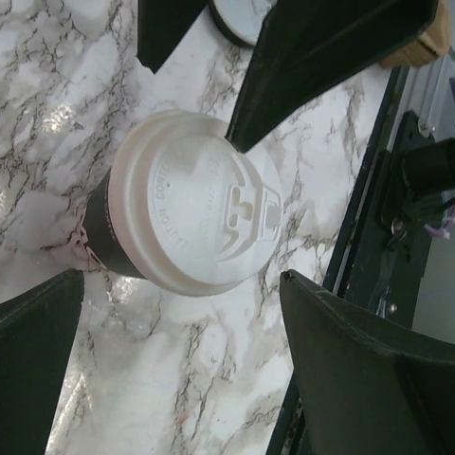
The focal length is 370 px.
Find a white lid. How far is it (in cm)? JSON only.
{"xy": [196, 204], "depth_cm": 16.5}
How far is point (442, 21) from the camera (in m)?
0.463
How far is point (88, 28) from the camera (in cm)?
28.6
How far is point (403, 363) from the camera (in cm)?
6.3
